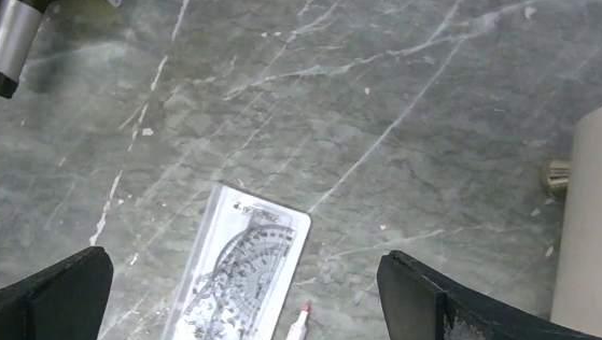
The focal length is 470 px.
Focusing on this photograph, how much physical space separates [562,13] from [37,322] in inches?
16.69

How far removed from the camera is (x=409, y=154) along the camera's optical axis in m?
0.376

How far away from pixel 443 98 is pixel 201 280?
0.238 meters

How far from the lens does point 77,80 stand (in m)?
0.373

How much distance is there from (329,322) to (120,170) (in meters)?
0.206

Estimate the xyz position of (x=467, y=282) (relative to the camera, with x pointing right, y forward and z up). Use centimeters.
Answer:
(12.9, 36.8, -8.8)

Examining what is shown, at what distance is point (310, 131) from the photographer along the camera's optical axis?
1.231 ft

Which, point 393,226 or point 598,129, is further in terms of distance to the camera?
point 393,226

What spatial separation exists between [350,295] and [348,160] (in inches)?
4.15

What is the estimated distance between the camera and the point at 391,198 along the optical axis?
0.372 m

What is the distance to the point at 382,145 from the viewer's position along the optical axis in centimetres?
37.6

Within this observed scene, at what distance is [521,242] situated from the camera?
0.373 meters

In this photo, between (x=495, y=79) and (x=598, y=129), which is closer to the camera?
(x=598, y=129)

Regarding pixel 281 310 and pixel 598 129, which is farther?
pixel 281 310

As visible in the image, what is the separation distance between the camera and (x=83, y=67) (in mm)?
374

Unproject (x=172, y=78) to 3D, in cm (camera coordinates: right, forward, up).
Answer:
(-10.4, 37.6, 7.4)

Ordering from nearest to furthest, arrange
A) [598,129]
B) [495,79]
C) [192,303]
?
1. [598,129]
2. [192,303]
3. [495,79]

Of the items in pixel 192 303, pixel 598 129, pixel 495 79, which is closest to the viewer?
pixel 598 129

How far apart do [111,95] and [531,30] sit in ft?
1.108

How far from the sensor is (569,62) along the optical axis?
387mm

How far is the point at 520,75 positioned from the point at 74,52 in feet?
1.173

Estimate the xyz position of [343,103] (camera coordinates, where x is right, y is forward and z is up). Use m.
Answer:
(0.032, 0.378, 0.052)

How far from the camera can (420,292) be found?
0.111 metres
